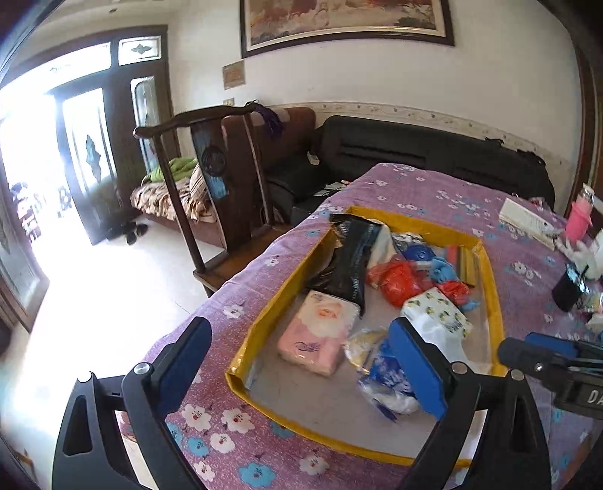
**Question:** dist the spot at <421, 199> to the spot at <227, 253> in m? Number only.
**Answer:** 0.654

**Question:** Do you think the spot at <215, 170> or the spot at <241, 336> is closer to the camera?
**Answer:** spot at <241, 336>

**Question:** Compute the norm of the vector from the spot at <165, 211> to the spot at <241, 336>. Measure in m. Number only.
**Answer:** 1.927

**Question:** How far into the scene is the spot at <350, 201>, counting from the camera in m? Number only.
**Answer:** 0.453

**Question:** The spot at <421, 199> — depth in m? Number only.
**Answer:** 0.488

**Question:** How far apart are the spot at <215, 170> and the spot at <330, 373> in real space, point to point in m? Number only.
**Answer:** 0.718

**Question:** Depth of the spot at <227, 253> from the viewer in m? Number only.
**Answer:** 0.815

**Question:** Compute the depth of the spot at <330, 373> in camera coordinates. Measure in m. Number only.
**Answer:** 0.180

